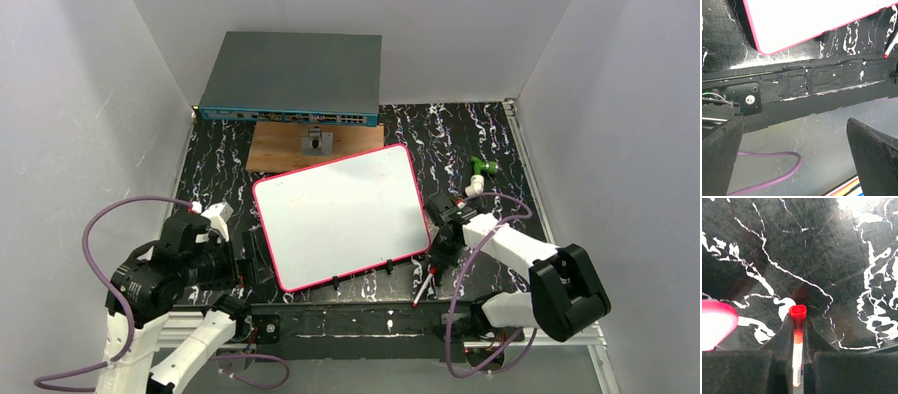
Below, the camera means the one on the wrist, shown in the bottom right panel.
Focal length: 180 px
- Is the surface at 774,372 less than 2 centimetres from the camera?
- no
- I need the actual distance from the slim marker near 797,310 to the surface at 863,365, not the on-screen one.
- 104 millimetres
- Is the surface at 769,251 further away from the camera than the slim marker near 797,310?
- no
